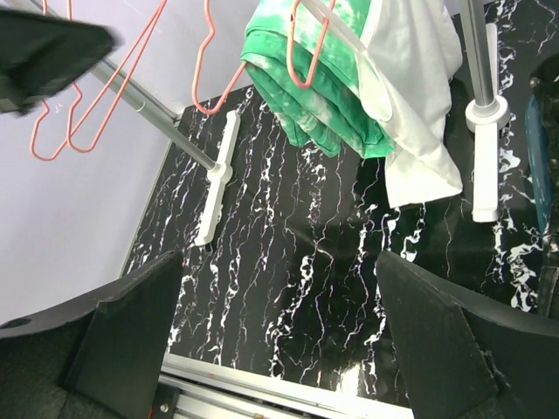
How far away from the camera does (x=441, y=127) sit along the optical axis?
54.8cm

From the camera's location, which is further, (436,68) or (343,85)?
(436,68)

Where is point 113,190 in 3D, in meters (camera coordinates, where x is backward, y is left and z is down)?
(-0.961, 0.480, -0.064)

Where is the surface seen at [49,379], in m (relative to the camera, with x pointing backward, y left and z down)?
(-0.064, 0.045, 0.032)

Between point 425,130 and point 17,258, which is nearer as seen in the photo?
point 425,130

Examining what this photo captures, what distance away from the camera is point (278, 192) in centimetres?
70.7

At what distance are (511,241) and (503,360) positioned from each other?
0.46m

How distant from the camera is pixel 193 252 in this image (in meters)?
0.76

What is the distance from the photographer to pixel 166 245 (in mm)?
827

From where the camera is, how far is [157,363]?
120 millimetres

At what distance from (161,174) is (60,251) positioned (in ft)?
1.06

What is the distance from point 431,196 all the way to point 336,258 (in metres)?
0.18

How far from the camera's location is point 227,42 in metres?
0.83

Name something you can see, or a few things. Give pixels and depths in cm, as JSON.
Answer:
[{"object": "white cloth", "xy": [419, 130], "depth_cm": 42.0}]

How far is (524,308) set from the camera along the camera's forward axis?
15.97 inches

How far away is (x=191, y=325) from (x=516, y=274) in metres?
0.55

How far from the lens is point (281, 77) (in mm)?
374

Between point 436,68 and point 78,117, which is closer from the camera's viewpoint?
point 436,68
